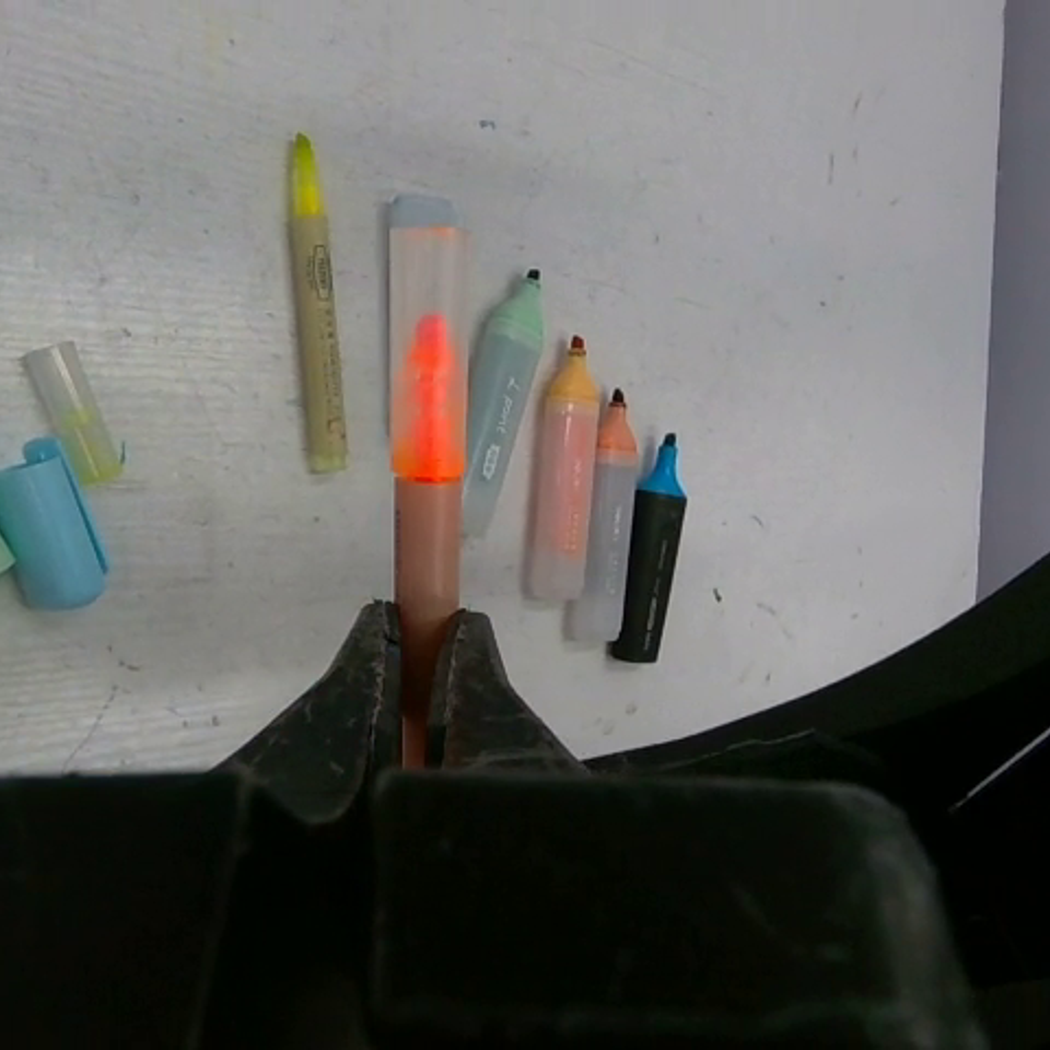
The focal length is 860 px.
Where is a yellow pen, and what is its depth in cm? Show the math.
Pixel: (322, 392)
Endpoints: (299, 134), (330, 472)
Apparent span = sqrt((330 - 299)^2 + (472 - 134)^2) = 339 px
Real span: about 10.6 cm
Distance from the camera = focal length * real span / apparent span = 860 * 10.6 / 339 = 26.9 cm
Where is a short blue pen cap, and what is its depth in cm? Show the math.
Pixel: (36, 504)
Endpoints: (19, 464), (79, 608)
Apparent span = sqrt((79 - 19)^2 + (608 - 464)^2) = 156 px
Real span: about 4.0 cm
Distance from the camera = focal length * real span / apparent span = 860 * 4.0 / 156 = 22.1 cm
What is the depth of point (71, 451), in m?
0.235
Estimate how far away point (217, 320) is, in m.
0.263
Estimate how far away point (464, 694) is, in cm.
10.2
